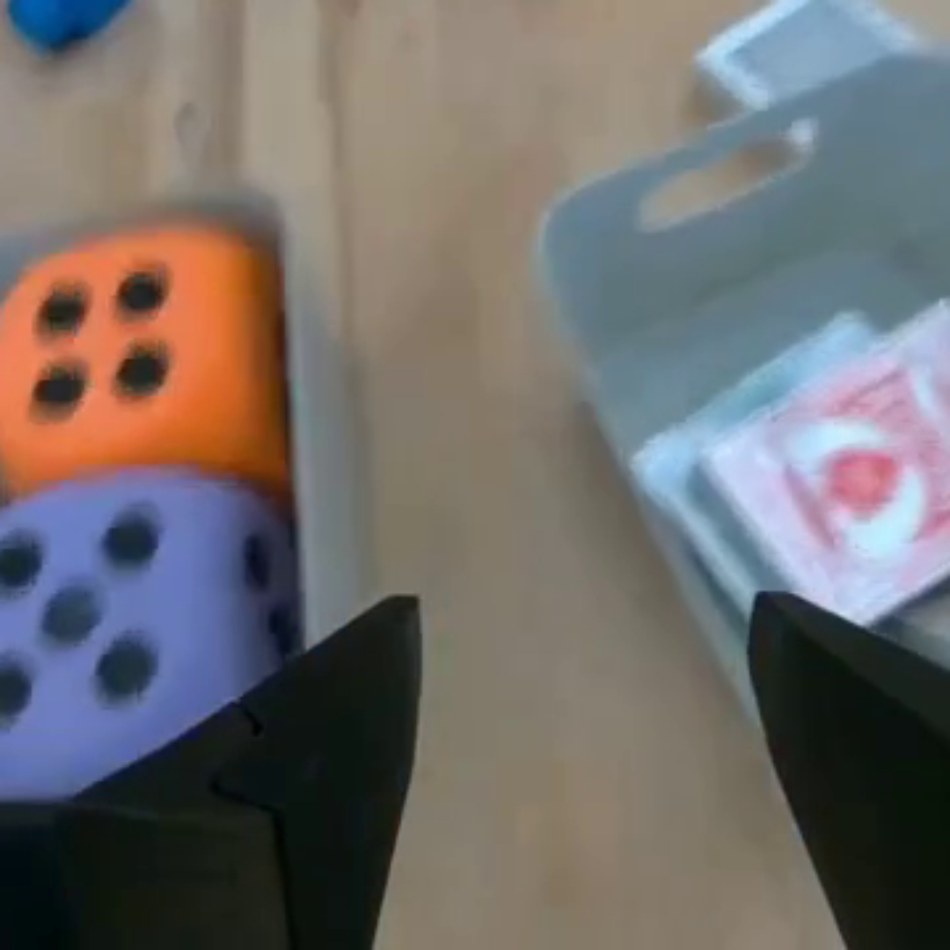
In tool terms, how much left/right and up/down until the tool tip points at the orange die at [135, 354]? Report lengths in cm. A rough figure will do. left by 11, then up by 1
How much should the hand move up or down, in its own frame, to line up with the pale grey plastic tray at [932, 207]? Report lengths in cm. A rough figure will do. up by 4
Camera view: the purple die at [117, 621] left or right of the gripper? left
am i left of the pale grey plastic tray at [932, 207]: yes
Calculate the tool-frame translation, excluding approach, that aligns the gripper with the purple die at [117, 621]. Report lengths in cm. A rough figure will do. left by 10, then down by 5
